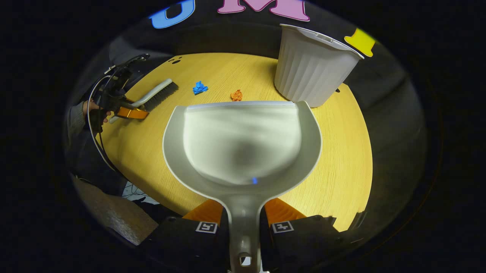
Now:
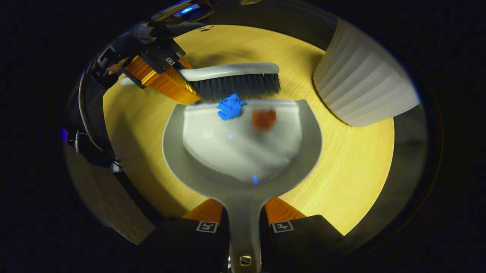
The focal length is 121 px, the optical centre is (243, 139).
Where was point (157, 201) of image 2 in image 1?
[184, 211]
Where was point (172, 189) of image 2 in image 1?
hidden
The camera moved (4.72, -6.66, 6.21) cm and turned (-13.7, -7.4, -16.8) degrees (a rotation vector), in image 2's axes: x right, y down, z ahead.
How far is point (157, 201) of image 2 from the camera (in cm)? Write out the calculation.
Same point in image 1: (184, 211)
Lens distortion: too large to triangulate
Depth by eye ≈ 17.5 cm
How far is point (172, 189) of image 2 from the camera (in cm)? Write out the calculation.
Same point in image 1: hidden, so can't triangulate
Depth by eye ≈ 18.3 cm
